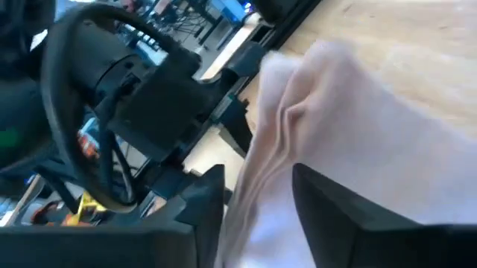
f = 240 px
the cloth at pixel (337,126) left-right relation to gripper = right
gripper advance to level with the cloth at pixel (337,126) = 0.07 m
